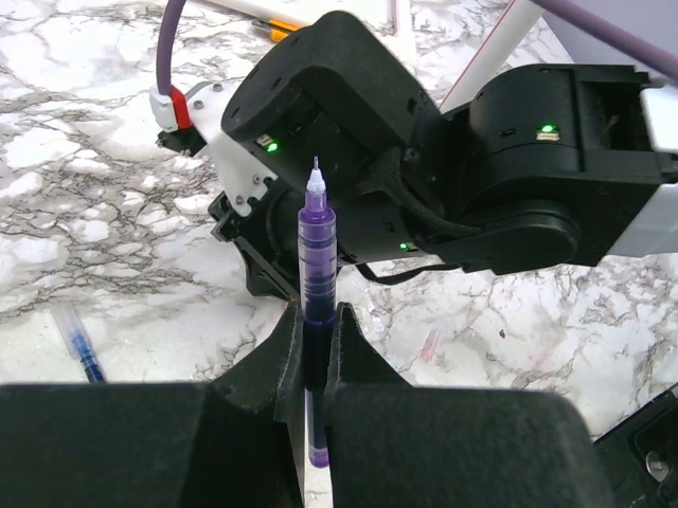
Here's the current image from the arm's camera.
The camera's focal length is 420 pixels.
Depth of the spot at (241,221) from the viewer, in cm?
25.5 cm from the camera.
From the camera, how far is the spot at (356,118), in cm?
About 16.1 cm.
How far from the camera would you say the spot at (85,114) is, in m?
About 0.403 m.
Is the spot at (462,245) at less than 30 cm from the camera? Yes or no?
yes
